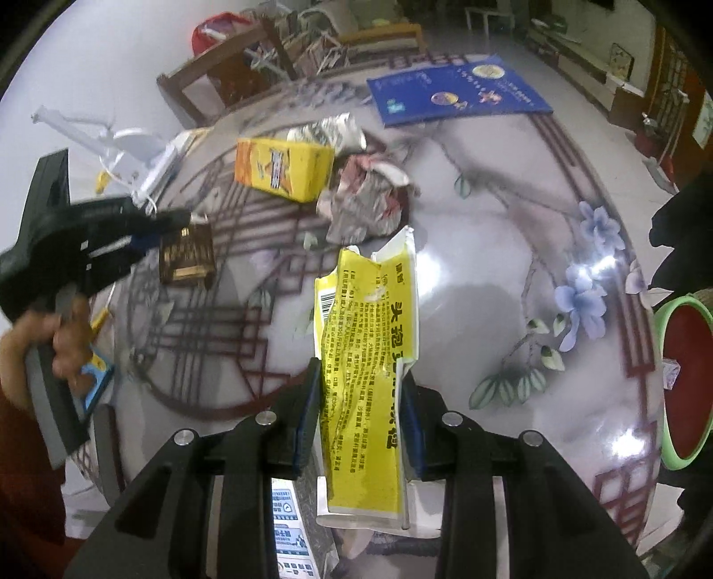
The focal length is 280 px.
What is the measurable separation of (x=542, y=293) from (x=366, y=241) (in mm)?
154

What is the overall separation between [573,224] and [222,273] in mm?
355

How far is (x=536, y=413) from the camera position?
0.482 ft

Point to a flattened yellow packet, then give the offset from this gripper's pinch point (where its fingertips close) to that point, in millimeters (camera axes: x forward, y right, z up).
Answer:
(365, 321), offset (-14, 2, 28)

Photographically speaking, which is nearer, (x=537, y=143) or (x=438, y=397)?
(x=438, y=397)

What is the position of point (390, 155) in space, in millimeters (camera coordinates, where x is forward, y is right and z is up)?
(271, 37, 159)

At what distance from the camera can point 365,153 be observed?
28.2 cm

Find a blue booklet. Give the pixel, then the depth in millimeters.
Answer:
(458, 94), 284 millimeters

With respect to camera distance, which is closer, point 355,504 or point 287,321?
point 355,504

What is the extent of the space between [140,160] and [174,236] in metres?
0.46

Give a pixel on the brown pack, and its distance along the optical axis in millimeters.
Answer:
(189,254), 186 millimeters

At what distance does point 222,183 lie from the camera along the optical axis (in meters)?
0.35

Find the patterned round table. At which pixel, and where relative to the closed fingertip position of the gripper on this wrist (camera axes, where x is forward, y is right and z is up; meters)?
(489, 276), offset (0.064, 0.101, 0.054)

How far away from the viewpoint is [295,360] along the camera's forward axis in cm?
21.0

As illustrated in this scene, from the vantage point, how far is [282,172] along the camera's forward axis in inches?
9.61

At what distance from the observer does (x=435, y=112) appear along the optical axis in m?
0.28

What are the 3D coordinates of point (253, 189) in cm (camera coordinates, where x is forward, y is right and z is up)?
(31.4, -13.2, 14.2)

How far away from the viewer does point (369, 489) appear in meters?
0.09

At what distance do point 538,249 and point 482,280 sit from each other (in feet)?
0.20

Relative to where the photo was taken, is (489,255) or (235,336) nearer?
(489,255)

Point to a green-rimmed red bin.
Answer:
(689, 408)

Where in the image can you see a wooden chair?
(215,55)

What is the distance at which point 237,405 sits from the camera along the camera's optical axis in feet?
0.68
